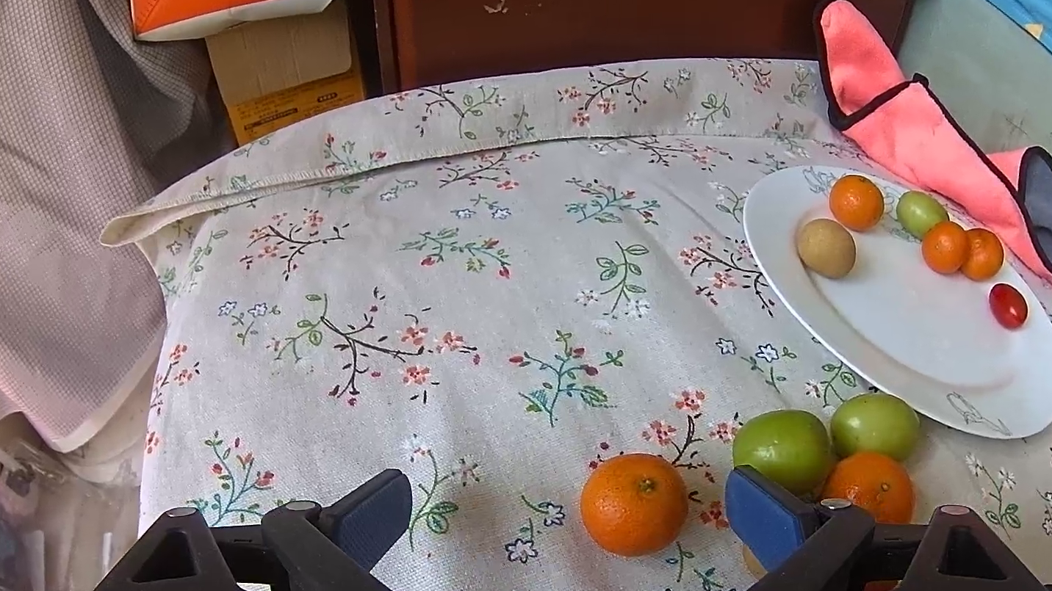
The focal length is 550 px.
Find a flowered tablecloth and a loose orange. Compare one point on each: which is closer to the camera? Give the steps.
Flowered tablecloth: pixel (439, 306), depth ≈ 22.5 cm
Loose orange: pixel (634, 504), depth ≈ 14.6 cm
Compare the depths: 14.6 < 22.5
Answer: loose orange
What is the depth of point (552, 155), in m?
0.314
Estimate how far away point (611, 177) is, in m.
0.298
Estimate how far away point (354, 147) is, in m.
0.287
